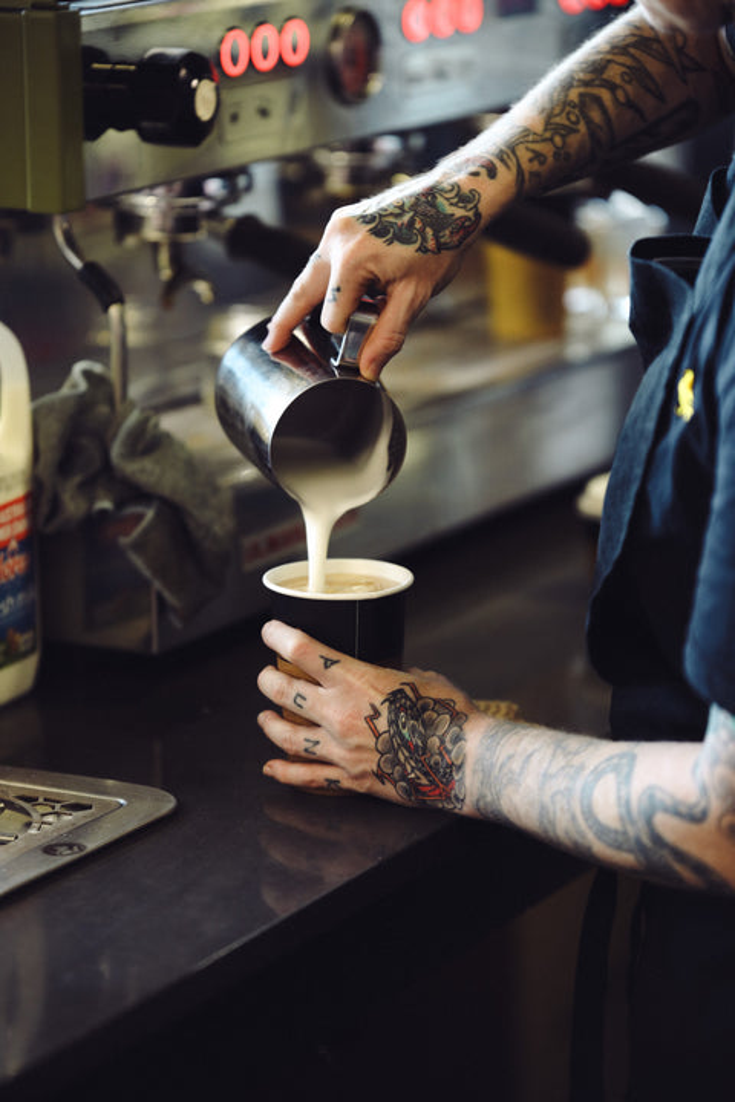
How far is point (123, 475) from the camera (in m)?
1.695
